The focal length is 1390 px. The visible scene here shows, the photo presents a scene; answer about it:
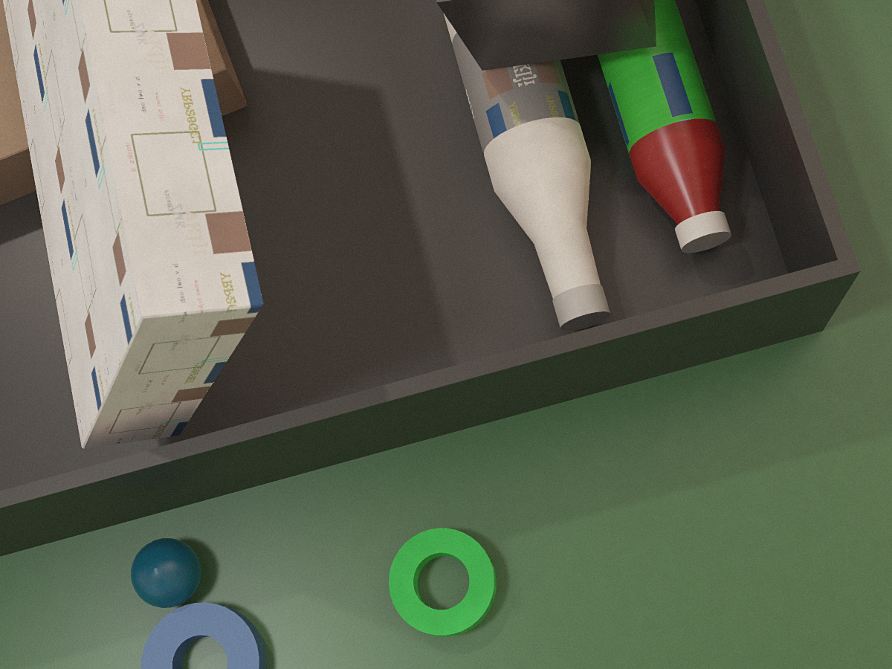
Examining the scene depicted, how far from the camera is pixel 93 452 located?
845mm

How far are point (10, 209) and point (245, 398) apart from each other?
20.2cm

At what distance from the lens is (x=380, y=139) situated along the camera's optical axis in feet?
2.878

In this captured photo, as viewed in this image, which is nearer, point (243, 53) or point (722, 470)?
point (722, 470)

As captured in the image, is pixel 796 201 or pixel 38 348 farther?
pixel 38 348

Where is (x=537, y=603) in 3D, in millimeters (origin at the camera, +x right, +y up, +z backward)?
(52, -154, -798)

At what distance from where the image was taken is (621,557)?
2.625 ft

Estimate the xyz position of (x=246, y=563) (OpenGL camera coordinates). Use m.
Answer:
(-0.118, -0.135, -0.821)

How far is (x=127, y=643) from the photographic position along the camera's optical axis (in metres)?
0.816

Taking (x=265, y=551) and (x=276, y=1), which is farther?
(x=276, y=1)

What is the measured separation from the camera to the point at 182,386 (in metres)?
0.693

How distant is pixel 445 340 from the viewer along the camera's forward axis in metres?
0.840

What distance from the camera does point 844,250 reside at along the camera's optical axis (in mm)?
709

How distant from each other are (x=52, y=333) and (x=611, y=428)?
35.0cm

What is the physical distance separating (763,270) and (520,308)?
0.146 metres

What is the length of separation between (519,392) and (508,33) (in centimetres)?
19.8

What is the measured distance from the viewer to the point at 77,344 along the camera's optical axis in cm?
73.3
